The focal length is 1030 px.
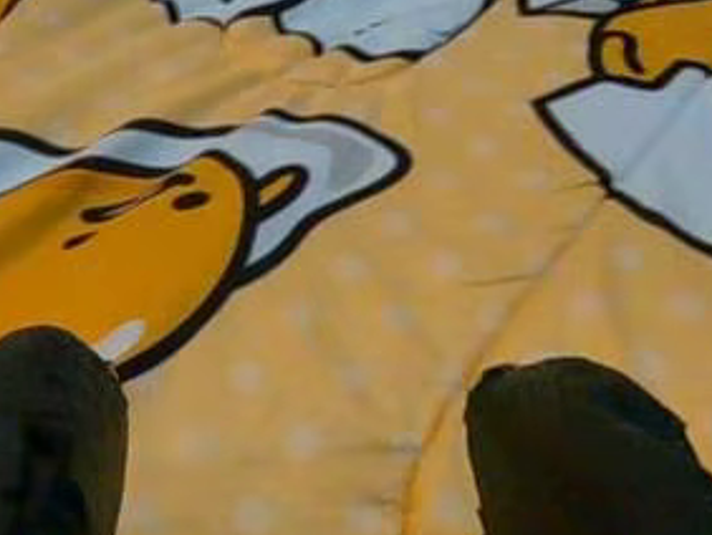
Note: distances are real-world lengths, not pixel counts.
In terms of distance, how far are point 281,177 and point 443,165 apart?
0.183 feet

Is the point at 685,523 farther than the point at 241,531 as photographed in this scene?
No

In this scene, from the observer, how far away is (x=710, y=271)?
0.32 meters

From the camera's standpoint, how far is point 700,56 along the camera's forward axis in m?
0.41

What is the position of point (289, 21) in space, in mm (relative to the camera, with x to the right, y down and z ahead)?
(-30, -106, 447)

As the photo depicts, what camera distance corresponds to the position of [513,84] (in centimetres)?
40.0

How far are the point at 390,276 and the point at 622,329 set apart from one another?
0.219 ft

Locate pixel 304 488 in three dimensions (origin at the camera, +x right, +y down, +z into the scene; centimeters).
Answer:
(-1.4, 5.7, 26.1)

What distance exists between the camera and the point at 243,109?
0.39m

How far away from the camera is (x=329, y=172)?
0.35 meters

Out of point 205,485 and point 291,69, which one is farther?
point 291,69

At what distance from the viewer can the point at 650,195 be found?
0.34 meters

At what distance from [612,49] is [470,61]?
2.13 inches

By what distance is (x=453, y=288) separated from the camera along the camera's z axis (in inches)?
12.17

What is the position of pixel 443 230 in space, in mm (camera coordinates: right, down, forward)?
(27, -11, 330)

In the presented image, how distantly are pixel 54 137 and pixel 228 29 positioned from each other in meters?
0.11

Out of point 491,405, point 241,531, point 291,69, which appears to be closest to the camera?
point 491,405

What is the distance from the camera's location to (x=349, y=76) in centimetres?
40.7

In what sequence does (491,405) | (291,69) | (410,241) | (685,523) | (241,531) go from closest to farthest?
(685,523), (491,405), (241,531), (410,241), (291,69)

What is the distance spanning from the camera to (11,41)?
42.6cm

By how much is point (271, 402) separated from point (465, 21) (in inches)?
8.96

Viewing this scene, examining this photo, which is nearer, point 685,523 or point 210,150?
point 685,523
